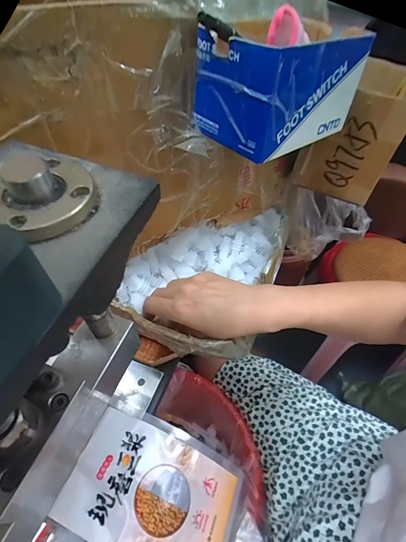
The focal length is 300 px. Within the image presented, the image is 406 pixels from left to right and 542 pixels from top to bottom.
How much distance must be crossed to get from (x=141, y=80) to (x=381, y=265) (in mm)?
755

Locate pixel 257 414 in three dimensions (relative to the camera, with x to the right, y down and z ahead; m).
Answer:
(0.091, 0.242, 0.513)

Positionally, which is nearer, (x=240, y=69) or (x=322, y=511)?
(x=240, y=69)

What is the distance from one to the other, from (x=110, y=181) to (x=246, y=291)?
0.611ft

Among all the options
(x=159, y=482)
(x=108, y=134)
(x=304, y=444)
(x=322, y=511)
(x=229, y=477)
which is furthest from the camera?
(x=304, y=444)

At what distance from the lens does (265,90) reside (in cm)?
19.4

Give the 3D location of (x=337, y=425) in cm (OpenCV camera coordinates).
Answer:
(20.6, 23.7, 46.6)

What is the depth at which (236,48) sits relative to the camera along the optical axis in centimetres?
19.1

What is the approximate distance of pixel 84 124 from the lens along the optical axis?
0.23 meters

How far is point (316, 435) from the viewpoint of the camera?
1.518 ft

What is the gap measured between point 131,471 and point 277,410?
0.31 m

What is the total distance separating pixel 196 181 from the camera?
30.4cm

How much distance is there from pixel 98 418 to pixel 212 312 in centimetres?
14.9

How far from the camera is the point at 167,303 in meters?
0.31

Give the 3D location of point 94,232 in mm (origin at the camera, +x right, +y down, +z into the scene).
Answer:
(-49, -17, 136)

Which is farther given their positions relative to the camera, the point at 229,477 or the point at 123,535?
the point at 229,477

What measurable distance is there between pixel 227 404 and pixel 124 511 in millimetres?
316

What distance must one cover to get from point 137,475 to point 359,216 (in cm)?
43.8

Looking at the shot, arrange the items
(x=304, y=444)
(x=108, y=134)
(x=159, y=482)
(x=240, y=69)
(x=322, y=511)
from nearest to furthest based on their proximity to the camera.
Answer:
(x=240, y=69), (x=108, y=134), (x=159, y=482), (x=322, y=511), (x=304, y=444)

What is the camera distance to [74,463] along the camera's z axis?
266 millimetres

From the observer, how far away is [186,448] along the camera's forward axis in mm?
291

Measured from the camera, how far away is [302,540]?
345 mm

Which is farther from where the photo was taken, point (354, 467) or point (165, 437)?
point (354, 467)
